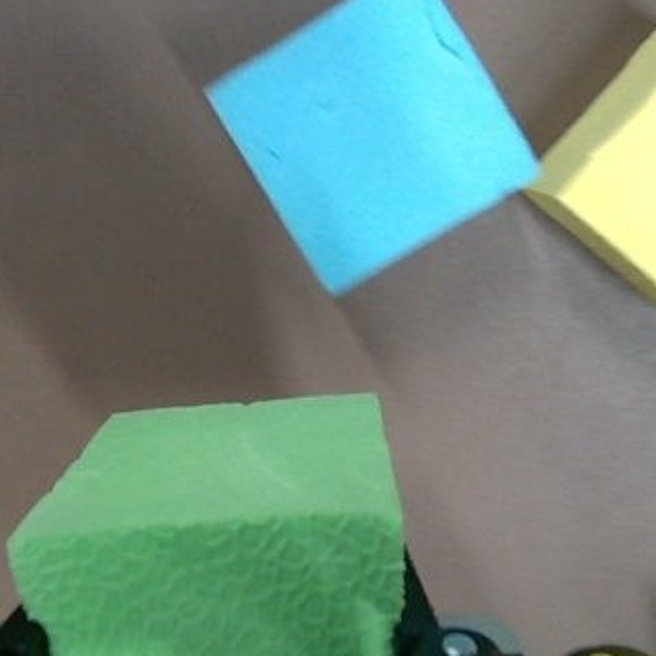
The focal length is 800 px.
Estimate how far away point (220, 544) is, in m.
0.114
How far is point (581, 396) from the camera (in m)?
0.252
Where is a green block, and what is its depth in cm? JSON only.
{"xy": [210, 564], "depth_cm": 11.4}
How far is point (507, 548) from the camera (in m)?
0.263
